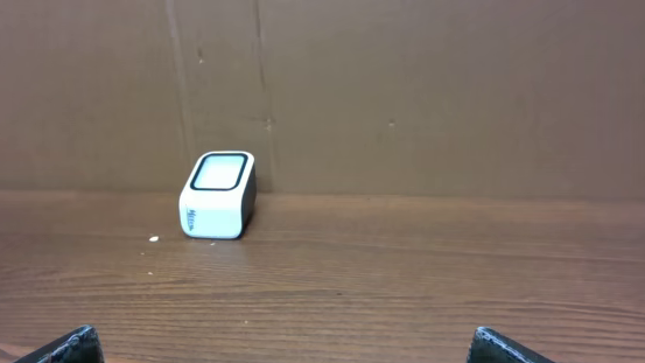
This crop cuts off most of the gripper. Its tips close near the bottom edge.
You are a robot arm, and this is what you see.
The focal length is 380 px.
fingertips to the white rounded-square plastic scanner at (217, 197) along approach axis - 40.1 cm
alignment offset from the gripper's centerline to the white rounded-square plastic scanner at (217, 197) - 9.1 cm to the left / 12.9 cm down
